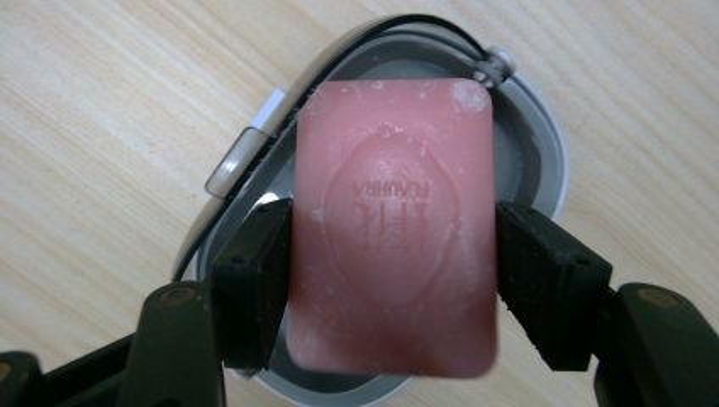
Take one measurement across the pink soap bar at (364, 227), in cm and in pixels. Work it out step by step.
Actual size ~ 4.7 cm
Edge pixels: (294, 227), (494, 227)
Size in pixels = 494 - 294 = 200 px
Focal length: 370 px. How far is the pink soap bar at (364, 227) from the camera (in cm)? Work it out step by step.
Depth = focal length * actual size / size in pixels = 370 * 4.7 / 200 = 8.7 cm
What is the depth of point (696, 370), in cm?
5.1
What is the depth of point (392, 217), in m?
0.083
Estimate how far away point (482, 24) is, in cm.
14.5
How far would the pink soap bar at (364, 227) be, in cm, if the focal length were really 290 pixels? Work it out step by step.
Depth = focal length * actual size / size in pixels = 290 * 4.7 / 200 = 6.8 cm
